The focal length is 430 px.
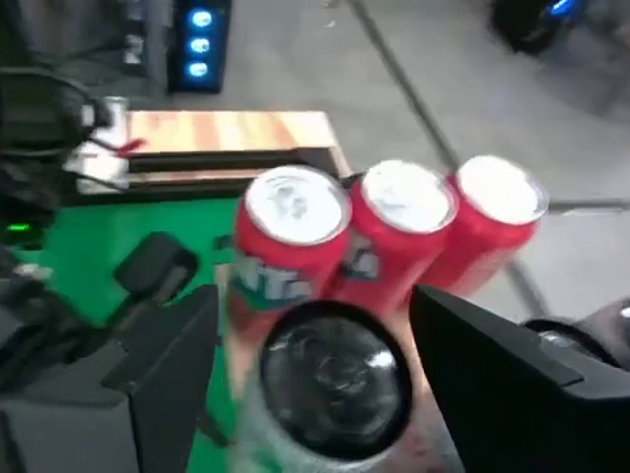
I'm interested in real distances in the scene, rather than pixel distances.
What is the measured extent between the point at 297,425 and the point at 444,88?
102.00 inches

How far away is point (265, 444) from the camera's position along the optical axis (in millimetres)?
144

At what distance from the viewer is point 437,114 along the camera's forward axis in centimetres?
226.7

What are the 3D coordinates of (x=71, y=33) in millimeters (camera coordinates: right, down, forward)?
(-1043, -869, 1732)

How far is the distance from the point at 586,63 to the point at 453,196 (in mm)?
3557

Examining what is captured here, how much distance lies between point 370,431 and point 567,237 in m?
2.084

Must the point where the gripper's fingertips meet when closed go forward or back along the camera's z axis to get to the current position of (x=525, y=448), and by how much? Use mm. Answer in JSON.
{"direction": "back", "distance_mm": 41}

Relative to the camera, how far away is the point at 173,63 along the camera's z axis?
5.808 ft

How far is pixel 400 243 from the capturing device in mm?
236

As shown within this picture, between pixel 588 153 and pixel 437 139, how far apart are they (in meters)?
0.897

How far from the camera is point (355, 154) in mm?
1925

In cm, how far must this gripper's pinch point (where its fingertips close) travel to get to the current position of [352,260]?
14.7

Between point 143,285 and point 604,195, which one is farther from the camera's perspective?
point 604,195

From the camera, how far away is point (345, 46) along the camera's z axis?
2489 millimetres

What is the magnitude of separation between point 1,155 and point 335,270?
0.224 meters

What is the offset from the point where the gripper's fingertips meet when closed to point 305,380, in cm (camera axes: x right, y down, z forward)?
(-0.6, 2.8, 2.8)

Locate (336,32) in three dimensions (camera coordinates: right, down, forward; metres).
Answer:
(0.127, -1.236, 2.576)

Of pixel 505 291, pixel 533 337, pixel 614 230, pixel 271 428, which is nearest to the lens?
pixel 533 337

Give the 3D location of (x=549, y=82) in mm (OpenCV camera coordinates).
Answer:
(1475, -975, 2776)

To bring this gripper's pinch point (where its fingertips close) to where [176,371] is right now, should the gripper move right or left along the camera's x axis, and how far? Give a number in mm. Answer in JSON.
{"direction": "left", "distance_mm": 26}

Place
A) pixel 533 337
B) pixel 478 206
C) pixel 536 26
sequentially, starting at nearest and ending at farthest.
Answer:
pixel 533 337
pixel 478 206
pixel 536 26

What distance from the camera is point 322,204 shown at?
0.227 metres

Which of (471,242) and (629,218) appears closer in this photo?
(471,242)

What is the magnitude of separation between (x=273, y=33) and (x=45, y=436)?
265.4 cm

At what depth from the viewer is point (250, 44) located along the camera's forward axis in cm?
228.6

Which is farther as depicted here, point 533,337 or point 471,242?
point 471,242

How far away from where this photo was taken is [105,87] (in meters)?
1.612
